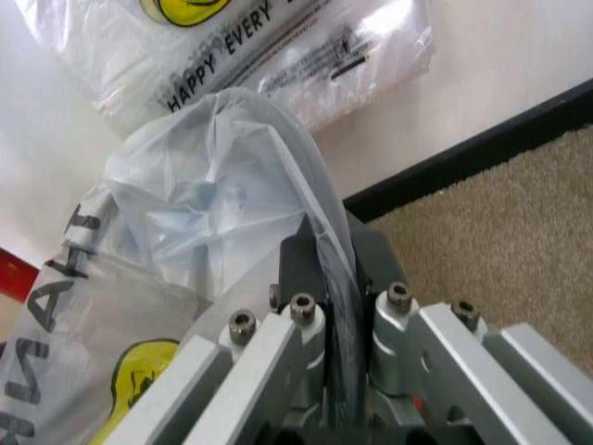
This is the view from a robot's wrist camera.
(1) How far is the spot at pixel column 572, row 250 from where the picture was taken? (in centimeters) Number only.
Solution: 32.8
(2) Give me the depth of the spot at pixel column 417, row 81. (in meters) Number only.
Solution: 0.360
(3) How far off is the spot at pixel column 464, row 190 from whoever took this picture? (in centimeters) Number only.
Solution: 43.0
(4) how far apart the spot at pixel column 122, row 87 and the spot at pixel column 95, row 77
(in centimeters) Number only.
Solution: 2.7
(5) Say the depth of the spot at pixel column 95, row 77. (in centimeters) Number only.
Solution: 32.8
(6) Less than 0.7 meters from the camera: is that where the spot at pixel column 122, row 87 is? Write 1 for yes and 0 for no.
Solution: 1
